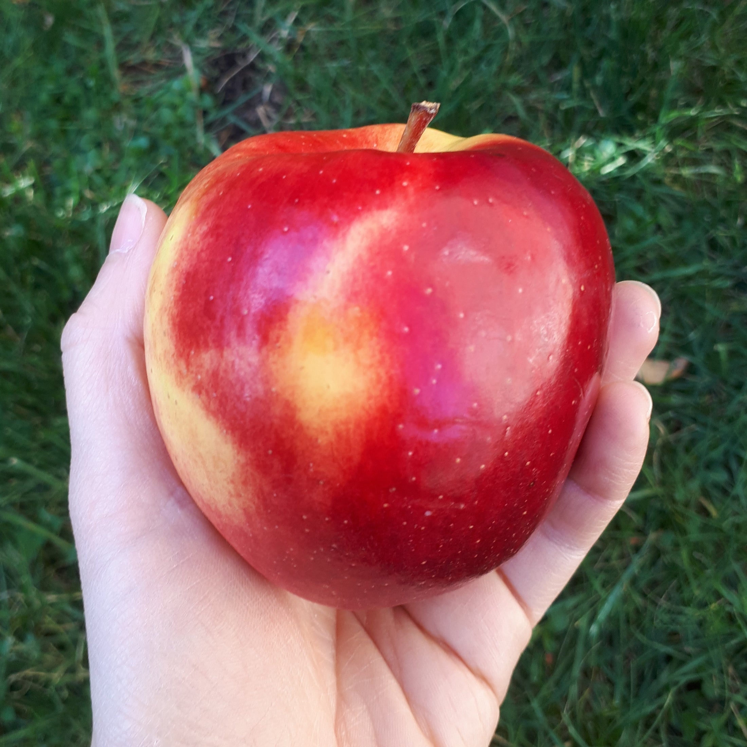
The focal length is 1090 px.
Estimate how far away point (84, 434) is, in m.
0.22
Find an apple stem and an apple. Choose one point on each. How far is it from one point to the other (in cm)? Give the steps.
Apple stem: at (417, 125), depth ~ 19.9 cm
Apple: at (376, 350), depth ~ 17.6 cm
Difference in the image plane ~ 4.2 cm
Depth difference = 19.9 - 17.6 = 2.3 cm
Total distance = sqrt(difference in the image plane**2 + depth difference**2) = sqrt(4.2**2 + 2.3**2) = 4.8 cm
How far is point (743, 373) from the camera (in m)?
0.29
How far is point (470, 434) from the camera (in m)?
0.18
